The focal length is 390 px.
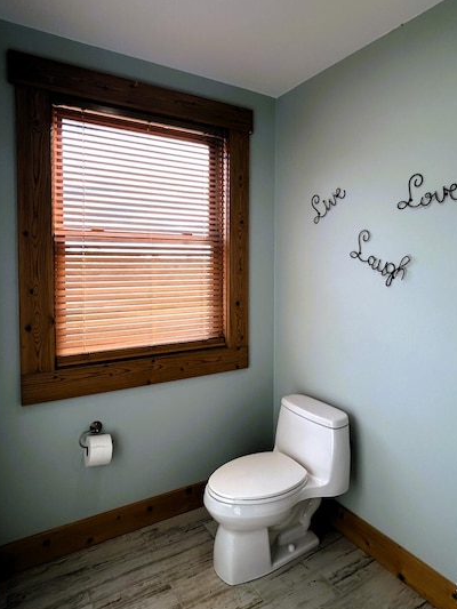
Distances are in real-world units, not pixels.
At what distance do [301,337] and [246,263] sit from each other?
0.55 meters

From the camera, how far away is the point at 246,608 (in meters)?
1.69

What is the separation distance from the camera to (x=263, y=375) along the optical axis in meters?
2.50

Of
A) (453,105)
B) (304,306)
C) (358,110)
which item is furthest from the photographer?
(304,306)

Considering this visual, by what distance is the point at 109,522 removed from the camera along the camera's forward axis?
2.09m

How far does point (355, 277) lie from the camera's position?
1.91 meters

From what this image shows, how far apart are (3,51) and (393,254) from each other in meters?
1.93

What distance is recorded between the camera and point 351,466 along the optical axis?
2.01 metres

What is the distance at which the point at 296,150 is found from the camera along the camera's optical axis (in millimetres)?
2237

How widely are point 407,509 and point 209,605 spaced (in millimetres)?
938

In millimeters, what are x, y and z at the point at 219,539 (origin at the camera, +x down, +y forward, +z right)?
(1071, 1866, -34)

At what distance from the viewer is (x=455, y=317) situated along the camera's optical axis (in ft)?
4.95

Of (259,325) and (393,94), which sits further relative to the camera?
(259,325)

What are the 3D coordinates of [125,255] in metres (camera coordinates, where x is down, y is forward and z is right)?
(-0.26, 2.03, -0.53)

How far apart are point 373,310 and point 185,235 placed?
108cm

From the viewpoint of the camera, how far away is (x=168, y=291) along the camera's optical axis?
2.18 metres

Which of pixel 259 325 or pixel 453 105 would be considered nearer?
pixel 453 105

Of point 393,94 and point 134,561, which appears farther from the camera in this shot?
point 134,561

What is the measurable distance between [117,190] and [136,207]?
0.41 feet

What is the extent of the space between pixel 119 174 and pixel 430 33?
1.52 m

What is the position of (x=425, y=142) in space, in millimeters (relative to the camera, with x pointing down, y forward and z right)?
(-678, 1550, 820)

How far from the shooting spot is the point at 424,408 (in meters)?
1.65

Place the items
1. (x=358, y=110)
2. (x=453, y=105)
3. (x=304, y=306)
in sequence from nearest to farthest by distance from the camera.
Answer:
(x=453, y=105), (x=358, y=110), (x=304, y=306)
